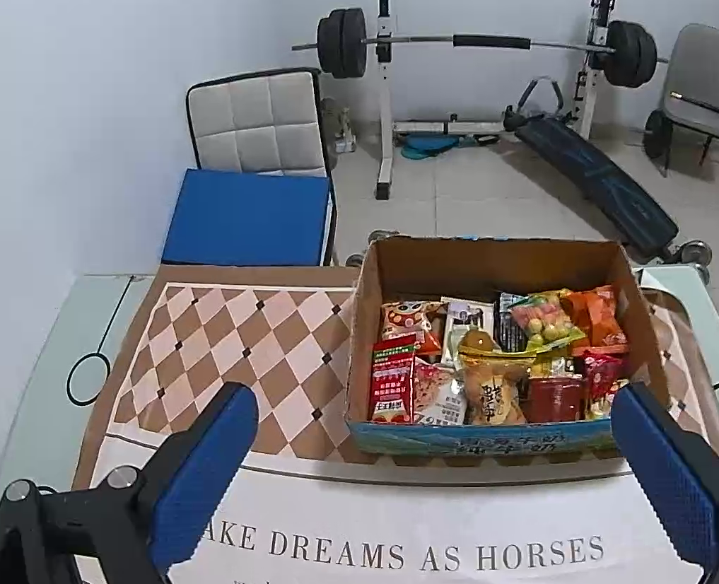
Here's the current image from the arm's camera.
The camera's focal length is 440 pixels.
Prompt: Figure out whether the point at x=170, y=550 or the point at x=82, y=355 is nearer the camera.
Response: the point at x=170, y=550

Prompt: How far away does the point at x=270, y=37 sit from the point where this was shot? Use centimetres.
Response: 170.9 centimetres

Prompt: In terms of depth, which comes first from the camera: the point at x=681, y=171 or the point at x=355, y=368?
Response: the point at x=355, y=368

Prompt: Would the point at x=693, y=62 be more than 73 centimetres from the camera in this shot? (Y/N)
Response: Y

Prompt: Any idea how far the point at x=170, y=550 is from the point at x=355, y=368? Use centimetres.
Response: 37.5 centimetres

Prompt: How far off is the point at x=525, y=365 from whoever took this picture? Use centimetres.
Response: 45.5 centimetres

